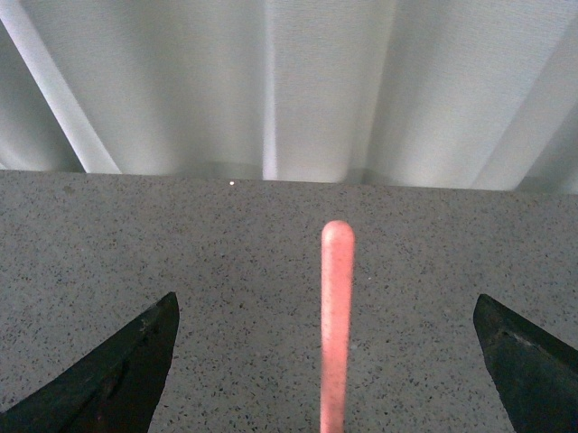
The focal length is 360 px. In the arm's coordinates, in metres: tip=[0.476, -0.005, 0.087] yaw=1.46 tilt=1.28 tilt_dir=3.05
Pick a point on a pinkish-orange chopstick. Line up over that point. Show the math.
Pinkish-orange chopstick: at (337, 325)
Where the gripper would land: (317, 301)
Error right in the image: about 0.005 m
Error up in the image: about -0.009 m
Image right, in the arm's axes = (cos(yaw), sin(yaw)) = (cos(1.46), sin(1.46)) = (0.111, 0.994)
Image up, in the arm's axes = (-sin(yaw), cos(yaw)) = (-0.994, 0.111)
Move = error right * image right + error up * image up = 0.005 * (0.111, 0.994) + (-0.009) * (-0.994, 0.111) = (0.010, 0.004) m
Goal = tip + move = (0.476, -0.005) + (0.010, 0.004) = (0.486, -0.001) m
Distance to move = sqrt(0.010^2 + 0.004^2) = 0.011 m
Lined up before moving (within 0.02 m)? 0.011 < 0.02, so yes
